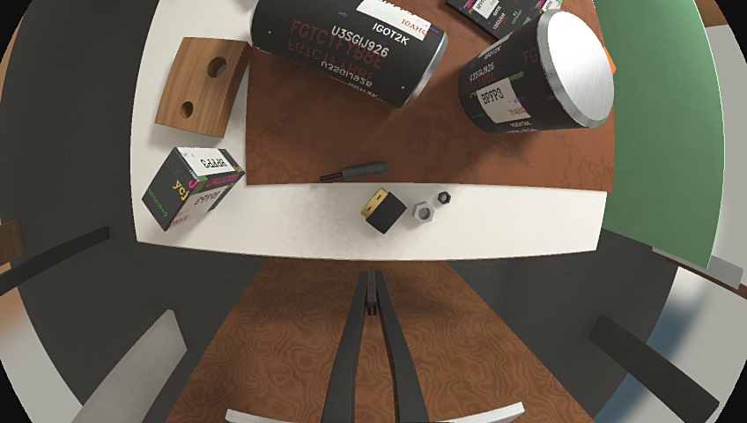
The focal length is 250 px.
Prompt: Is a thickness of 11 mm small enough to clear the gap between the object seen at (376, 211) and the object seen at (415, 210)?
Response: no

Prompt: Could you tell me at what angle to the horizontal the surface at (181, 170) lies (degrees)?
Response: 0

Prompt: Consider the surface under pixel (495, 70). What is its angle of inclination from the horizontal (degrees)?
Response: 90

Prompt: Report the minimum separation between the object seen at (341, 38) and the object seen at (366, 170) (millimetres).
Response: 42

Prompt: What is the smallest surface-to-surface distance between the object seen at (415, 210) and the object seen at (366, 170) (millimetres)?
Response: 37

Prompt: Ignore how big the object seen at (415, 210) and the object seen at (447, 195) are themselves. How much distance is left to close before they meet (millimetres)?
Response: 9

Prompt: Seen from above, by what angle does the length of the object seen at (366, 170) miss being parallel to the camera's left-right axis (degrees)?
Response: 11

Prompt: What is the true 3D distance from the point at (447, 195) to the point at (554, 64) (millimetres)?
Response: 135

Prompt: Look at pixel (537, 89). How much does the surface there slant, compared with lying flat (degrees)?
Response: 90

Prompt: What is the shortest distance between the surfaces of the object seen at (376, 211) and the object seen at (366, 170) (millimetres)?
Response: 11

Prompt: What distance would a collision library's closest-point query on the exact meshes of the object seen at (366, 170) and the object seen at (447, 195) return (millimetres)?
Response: 49

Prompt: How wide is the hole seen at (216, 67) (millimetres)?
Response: 18

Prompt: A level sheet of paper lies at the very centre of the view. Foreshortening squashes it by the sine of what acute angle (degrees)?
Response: 76

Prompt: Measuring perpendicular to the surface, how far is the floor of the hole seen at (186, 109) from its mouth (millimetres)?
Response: 13

